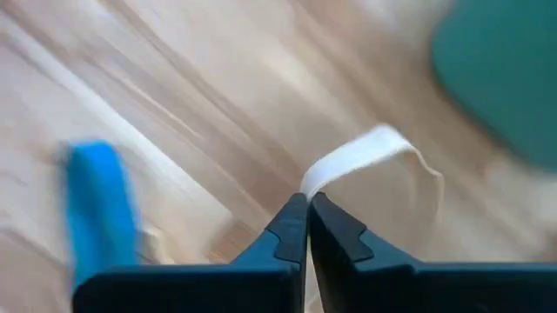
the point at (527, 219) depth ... 196 mm
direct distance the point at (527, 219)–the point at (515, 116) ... 73 mm
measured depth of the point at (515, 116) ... 196 mm
